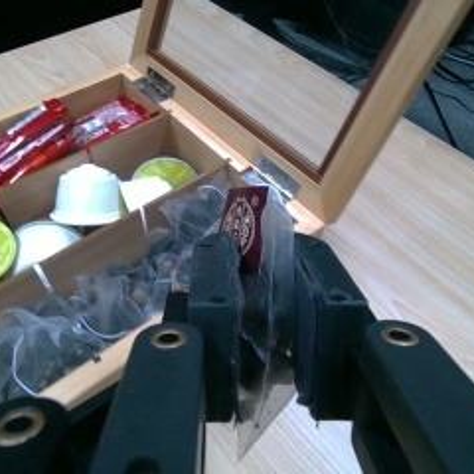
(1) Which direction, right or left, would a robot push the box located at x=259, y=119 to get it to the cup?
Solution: Left
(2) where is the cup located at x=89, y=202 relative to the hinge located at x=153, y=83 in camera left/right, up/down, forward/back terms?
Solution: 0.029 m left; 0.101 m down; 0.069 m back
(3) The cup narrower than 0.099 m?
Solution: Yes
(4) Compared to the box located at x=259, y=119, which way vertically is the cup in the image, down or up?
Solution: Down
